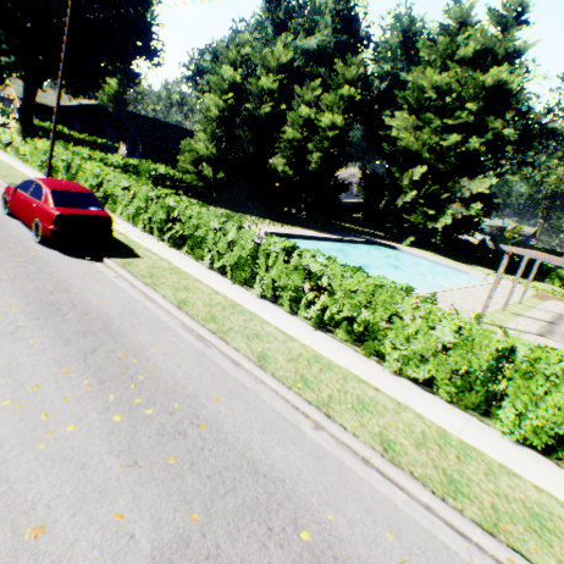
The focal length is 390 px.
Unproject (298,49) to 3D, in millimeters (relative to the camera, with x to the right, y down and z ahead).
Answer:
(1624, -24630, 40322)

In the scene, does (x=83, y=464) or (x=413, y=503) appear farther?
(x=413, y=503)

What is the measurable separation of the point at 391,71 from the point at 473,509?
2515 inches

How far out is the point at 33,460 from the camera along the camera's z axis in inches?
161

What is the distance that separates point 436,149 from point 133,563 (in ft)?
138

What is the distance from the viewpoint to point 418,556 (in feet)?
15.3

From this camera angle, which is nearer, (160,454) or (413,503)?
(160,454)

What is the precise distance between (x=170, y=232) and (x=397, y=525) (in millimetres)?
11402

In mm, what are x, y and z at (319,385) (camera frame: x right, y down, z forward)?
(650, 1887, 7432)

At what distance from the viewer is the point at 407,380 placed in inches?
349

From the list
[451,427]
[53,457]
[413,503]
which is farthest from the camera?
[451,427]

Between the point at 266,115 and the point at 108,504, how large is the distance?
30976 mm

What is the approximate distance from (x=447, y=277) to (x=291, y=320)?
29.0 meters

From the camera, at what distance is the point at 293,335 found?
30.8 feet

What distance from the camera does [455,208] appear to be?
1549 inches

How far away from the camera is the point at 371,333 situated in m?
9.22

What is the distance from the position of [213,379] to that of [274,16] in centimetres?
4889

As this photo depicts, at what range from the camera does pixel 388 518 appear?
505 centimetres

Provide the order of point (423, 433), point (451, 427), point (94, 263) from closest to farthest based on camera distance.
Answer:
1. point (423, 433)
2. point (451, 427)
3. point (94, 263)

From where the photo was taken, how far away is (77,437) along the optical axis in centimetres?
457

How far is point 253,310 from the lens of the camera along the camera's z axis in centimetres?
1014

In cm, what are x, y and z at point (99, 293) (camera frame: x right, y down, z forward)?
(-417, 26, 856)

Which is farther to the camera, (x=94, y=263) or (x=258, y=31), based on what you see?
(x=258, y=31)
